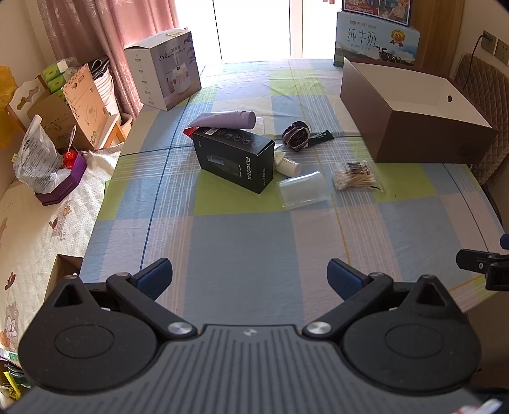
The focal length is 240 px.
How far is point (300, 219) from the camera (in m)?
0.347
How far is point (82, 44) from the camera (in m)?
0.992
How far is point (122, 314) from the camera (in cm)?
6.1
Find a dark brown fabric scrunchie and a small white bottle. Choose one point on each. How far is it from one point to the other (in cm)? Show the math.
Dark brown fabric scrunchie: pixel (296, 135), depth ≈ 41.2 cm
Small white bottle: pixel (288, 165), depth ≈ 38.0 cm
Gap in the image plane ≈ 6.5 cm
Depth gap = 41.2 − 38.0 = 3.2 cm
Straight-line distance = √(gap in the image plane² + depth gap²) = √(6.5² + 3.2²) = 7.2 cm
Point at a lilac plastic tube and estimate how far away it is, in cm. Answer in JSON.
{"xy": [227, 120], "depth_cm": 34.6}
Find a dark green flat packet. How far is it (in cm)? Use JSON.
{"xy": [322, 137], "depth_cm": 44.6}
